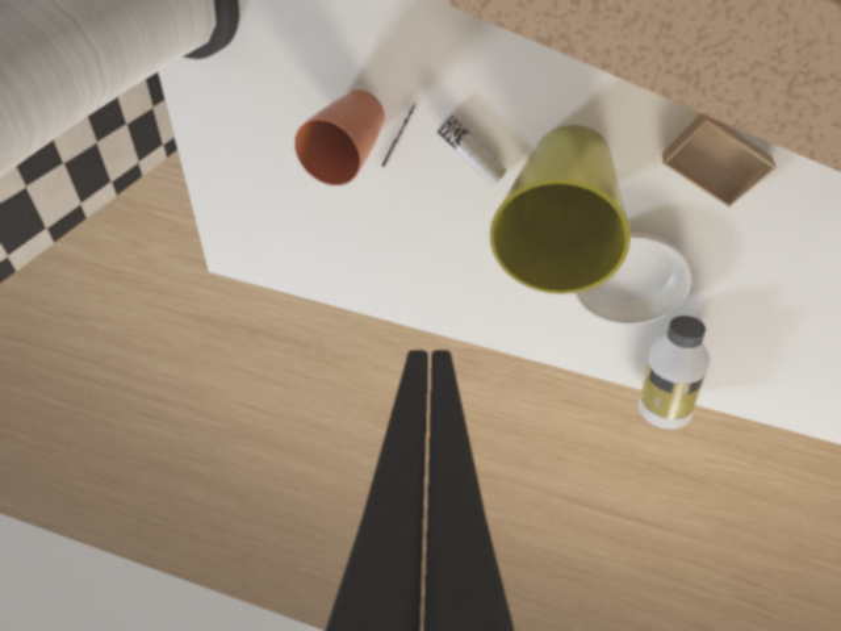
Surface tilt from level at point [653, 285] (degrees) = 1
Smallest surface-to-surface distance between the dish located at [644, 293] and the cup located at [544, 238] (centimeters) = 3.4
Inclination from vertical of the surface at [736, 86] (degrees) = 90
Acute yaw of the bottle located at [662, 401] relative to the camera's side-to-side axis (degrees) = 82
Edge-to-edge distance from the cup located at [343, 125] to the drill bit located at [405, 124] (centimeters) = 1.3
